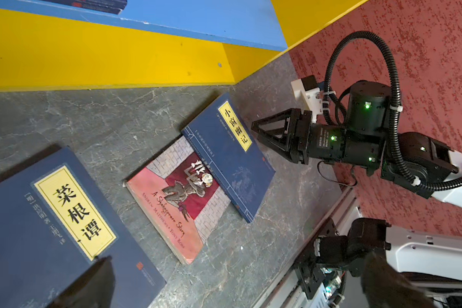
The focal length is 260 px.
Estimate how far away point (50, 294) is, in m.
0.234
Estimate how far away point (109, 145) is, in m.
0.325
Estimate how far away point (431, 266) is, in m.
0.414
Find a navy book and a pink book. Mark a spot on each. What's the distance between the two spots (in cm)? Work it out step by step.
Navy book: pixel (5, 250), depth ≈ 22.3 cm
Pink book: pixel (178, 194), depth ≈ 36.5 cm
Difference in the image plane ≈ 11.7 cm
Depth difference = 36.5 - 22.3 = 14.2 cm
Distance = sqrt(difference in the image plane^2 + depth difference^2) = sqrt(11.7^2 + 14.2^2) = 18.4 cm
